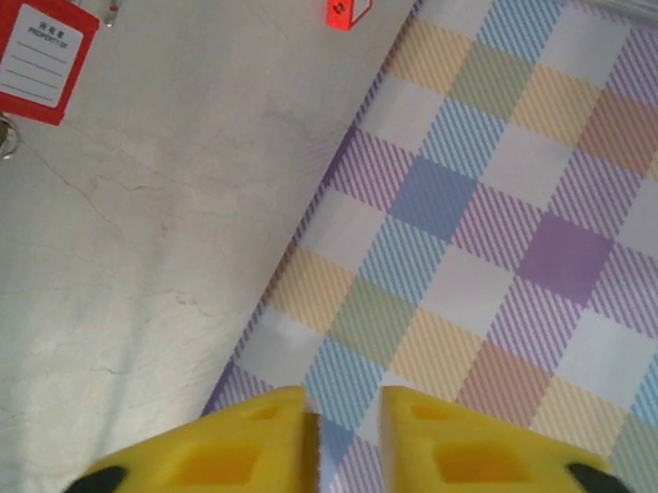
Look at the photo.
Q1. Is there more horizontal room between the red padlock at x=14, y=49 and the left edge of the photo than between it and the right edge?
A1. No

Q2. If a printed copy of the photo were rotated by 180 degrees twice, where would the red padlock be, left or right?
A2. Left

